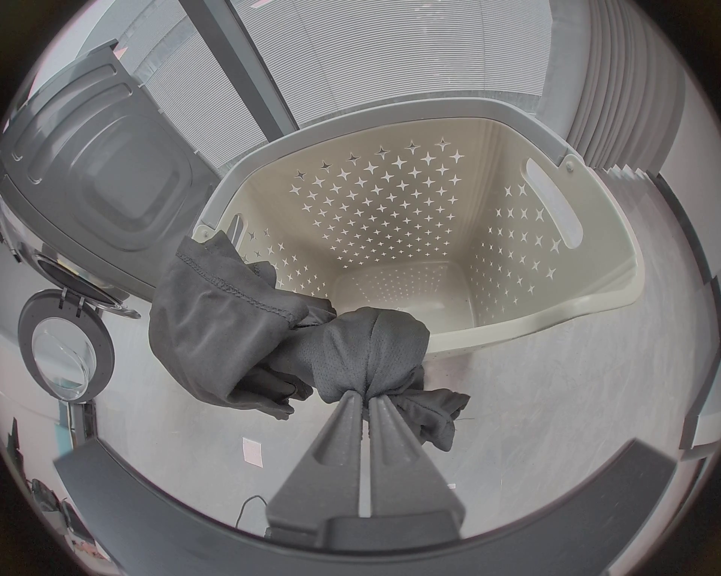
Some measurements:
Estimate the camera's range to the spot at (x=216, y=411). (Unit: mm) Answer in a sentence.
The distance between the lens and the spot at (x=216, y=411) is 447 millimeters.
camera to the spot at (x=435, y=212) distance pls
(Unit: mm) Answer in a sentence.
The distance from the camera to the spot at (x=435, y=212) comes out to 315 millimeters.
the depth at the spot at (x=538, y=294) (mm)? Answer in a sentence.
The depth at the spot at (x=538, y=294) is 172 millimeters.
Could you estimate how far the spot at (x=250, y=446) is from the camera (mm)? Answer in a sentence.
From where the picture was taken, the spot at (x=250, y=446) is about 384 millimeters away.
Estimate how far from the lens the spot at (x=386, y=152) is. (Unit: mm) Answer in a sentence.
The camera sees the spot at (x=386, y=152) at a depth of 223 millimeters.
Tell me the distance between the spot at (x=396, y=184) and the spot at (x=538, y=294). (Unit: mm) Answer in a sentence.
The spot at (x=396, y=184) and the spot at (x=538, y=294) are 238 millimeters apart.
